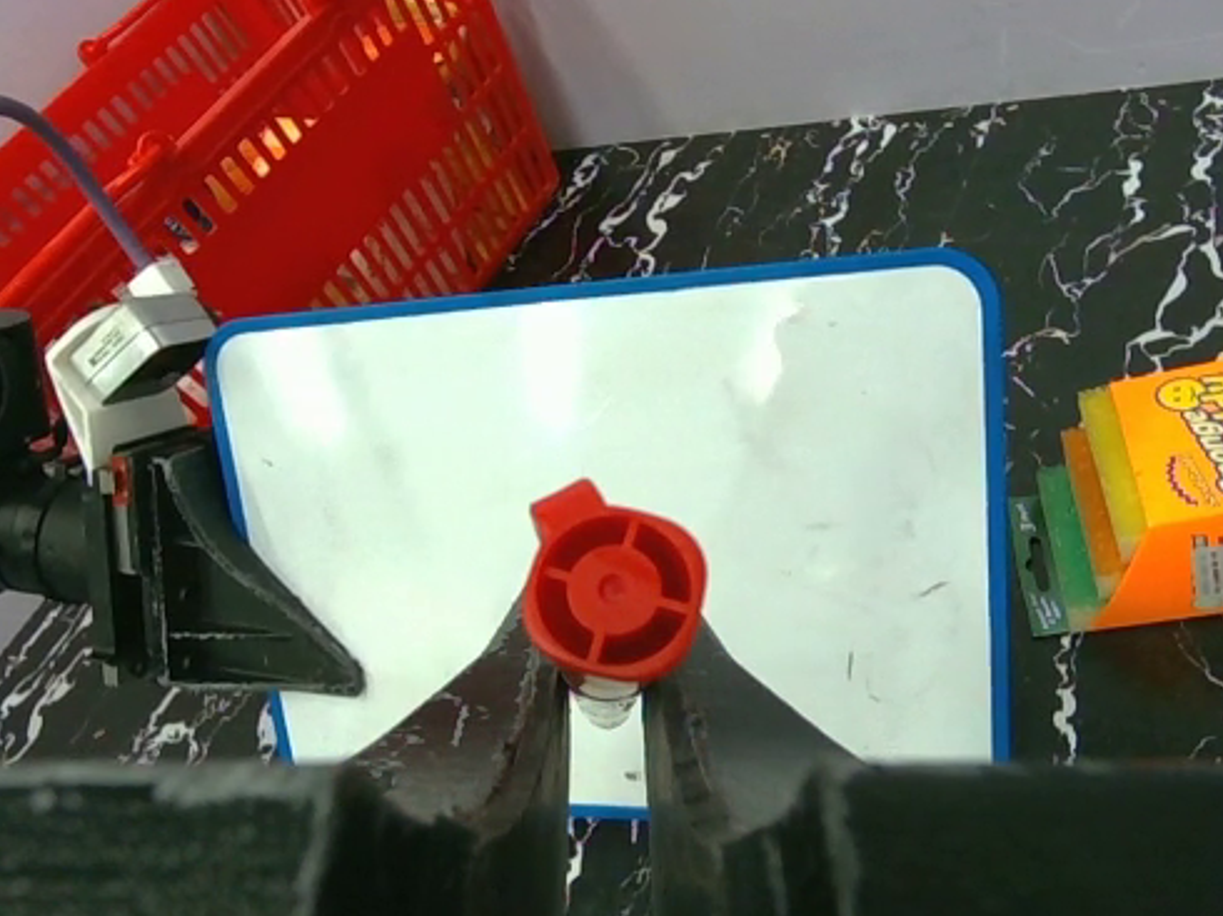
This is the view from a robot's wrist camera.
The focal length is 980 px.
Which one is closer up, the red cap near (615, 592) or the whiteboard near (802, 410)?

the red cap

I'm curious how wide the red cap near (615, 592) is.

Maybe 1.8 centimetres.

